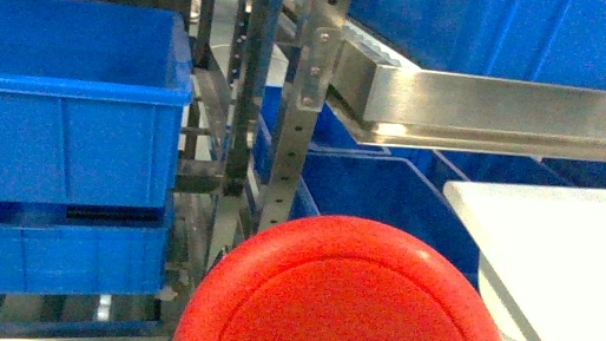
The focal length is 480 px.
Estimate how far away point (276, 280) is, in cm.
7.2
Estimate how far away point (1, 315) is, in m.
1.054
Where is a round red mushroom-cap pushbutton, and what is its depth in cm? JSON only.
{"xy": [342, 327], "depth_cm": 7.1}
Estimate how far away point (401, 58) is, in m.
0.678
